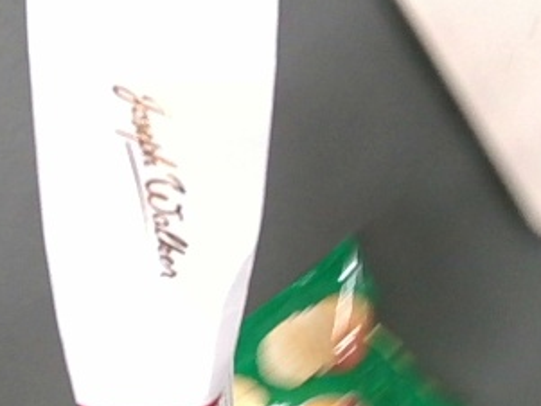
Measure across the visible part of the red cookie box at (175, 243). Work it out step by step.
Real size ≈ 3.4 cm
Endpoints: (45, 243), (256, 243)
Size in the image = 256 - 45 = 211 px
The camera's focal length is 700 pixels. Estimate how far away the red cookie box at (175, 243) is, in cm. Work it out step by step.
Depth = focal length × real size / size in the image = 700 × 3.4 / 211 = 11.3 cm
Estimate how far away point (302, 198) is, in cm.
45.7
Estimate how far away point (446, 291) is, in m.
0.473
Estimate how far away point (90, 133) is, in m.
0.107
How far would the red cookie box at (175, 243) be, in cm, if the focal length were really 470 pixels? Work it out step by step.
Depth = focal length × real size / size in the image = 470 × 3.4 / 211 = 7.6 cm
